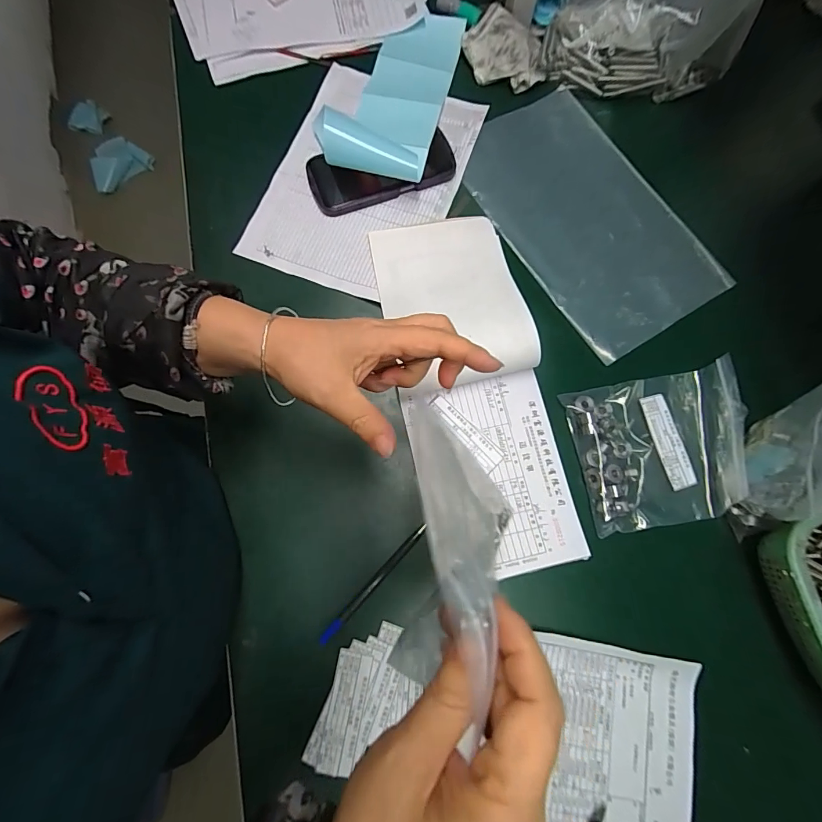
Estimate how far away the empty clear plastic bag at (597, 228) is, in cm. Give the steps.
Edge pixels: (498, 116), (671, 326)
Physical size ~ 31.8 cm
Apparent size = sqrt((671 - 498)**2 + (326 - 116)**2) = 272 px
Focal length ~ 410 px
Depth = focal length * physical size / apparent size = 410 * 31.8 / 272 = 47.9 cm
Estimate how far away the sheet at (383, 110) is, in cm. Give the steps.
Edge pixels: (432, 15), (380, 176)
Physical size ~ 20.0 cm
Apparent size = sqrt((432 - 380)**2 + (176 - 15)**2) = 169 px
Depth = focal length * physical size / apparent size = 410 * 20.0 / 169 = 48.5 cm
